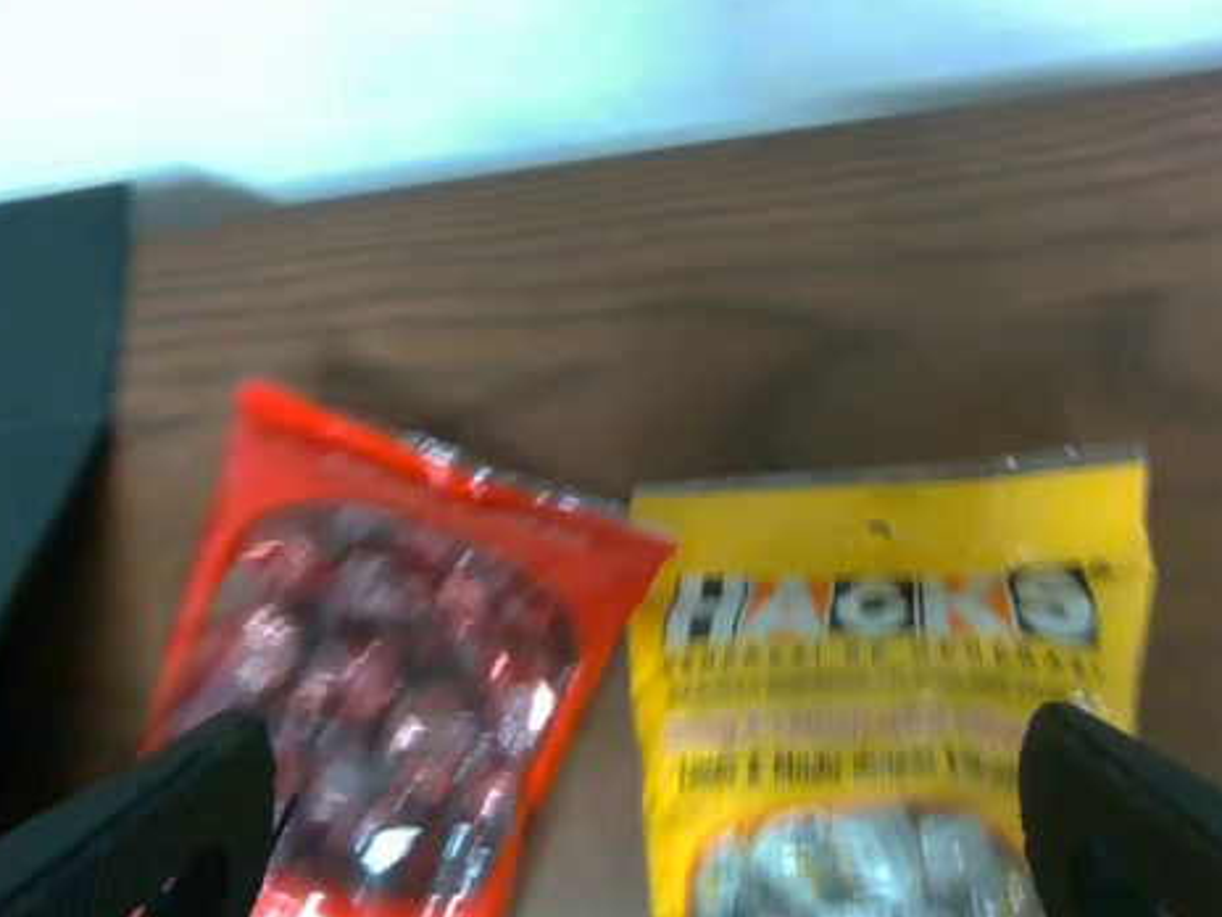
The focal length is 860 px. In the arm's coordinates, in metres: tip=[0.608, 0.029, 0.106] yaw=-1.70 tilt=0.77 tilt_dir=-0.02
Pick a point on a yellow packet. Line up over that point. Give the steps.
Yellow packet: pixel (880, 610)
Where the gripper would land: (680, 770)
Offset right in the picture ≈ 0.042 m
Offset up in the picture ≈ 0.033 m
Picture right, in the arm's axes = (cos(yaw), sin(yaw)) = (cos(-1.70), sin(-1.70)) = (-0.129, -0.992)
Picture up, in the arm's axes = (-sin(yaw), cos(yaw)) = (0.992, -0.129)
Move = offset right × picture right + offset up × picture up = 0.042 × (-0.129, -0.992) + 0.033 × (0.992, -0.129) = (0.027, -0.046) m
New position = tip + move = (0.608, 0.029) + (0.027, -0.046) = (0.635, -0.017) m
Distance to move = √(0.027² + (-0.046)²) = 0.053 m
Already lined up (within 0.02 m)? 0.053 ≥ 0.02, so no
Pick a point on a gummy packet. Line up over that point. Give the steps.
Gummy packet: pixel (417, 586)
Where the gripper would land: (680, 770)
Offset right in the picture ≈ -0.056 m
Offset up in the picture ≈ 0.038 m
Picture right, in the arm's axes = (cos(yaw), sin(yaw)) = (cos(-1.70), sin(-1.70)) = (-0.129, -0.992)
Picture up, in the arm's axes = (-sin(yaw), cos(yaw)) = (0.992, -0.129)
Move = offset right × picture right + offset up × picture up = -0.056 × (-0.129, -0.992) + 0.038 × (0.992, -0.129) = (0.045, 0.051) m
New position = tip + move = (0.608, 0.029) + (0.045, 0.051) = (0.653, 0.080) m
Distance to move = √(0.045² + 0.051²) = 0.068 m
Already lined up (within 0.02 m)? 0.068 ≥ 0.02, so no
